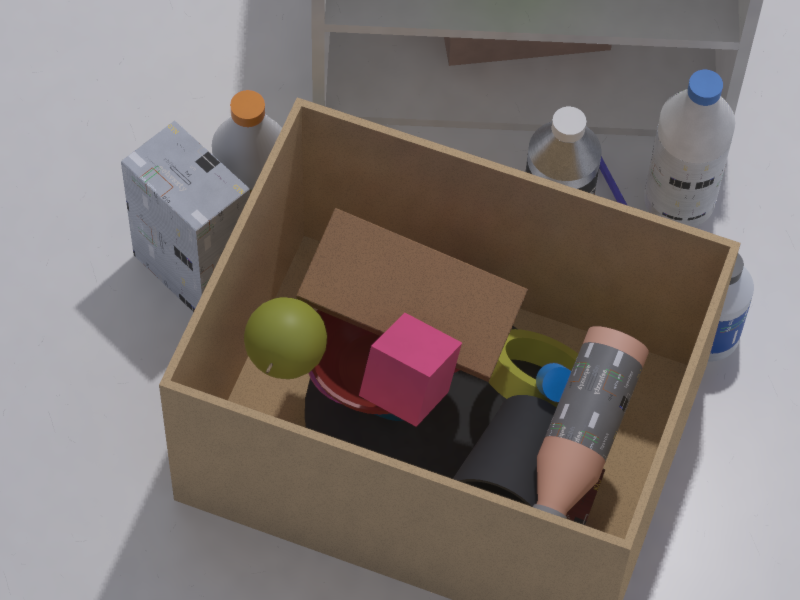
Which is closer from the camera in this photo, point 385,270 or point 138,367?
point 385,270

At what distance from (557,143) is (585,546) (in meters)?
0.422

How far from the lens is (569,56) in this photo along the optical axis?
243.0 centimetres

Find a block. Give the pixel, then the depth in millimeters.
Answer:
[410,369], 2019 millimeters

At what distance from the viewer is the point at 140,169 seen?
2174 mm

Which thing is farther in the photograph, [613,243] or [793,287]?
[793,287]

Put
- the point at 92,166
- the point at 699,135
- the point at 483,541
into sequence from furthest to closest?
the point at 92,166, the point at 699,135, the point at 483,541

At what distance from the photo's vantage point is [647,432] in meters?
2.239

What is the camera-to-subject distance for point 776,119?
2413 millimetres

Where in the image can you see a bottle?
(587, 418)

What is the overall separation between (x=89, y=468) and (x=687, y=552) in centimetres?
53.4

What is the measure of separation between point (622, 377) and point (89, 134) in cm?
61.5

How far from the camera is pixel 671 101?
2.244m

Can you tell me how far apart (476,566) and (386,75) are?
1.829 feet

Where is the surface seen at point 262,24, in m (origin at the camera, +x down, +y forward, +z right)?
(-0.271, 2.454, -0.135)

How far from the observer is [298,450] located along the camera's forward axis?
2.015 metres

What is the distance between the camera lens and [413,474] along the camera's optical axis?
1974 millimetres

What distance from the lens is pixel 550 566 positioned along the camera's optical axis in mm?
2026

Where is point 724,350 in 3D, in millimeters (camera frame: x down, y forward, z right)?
(46, 2266, 295)
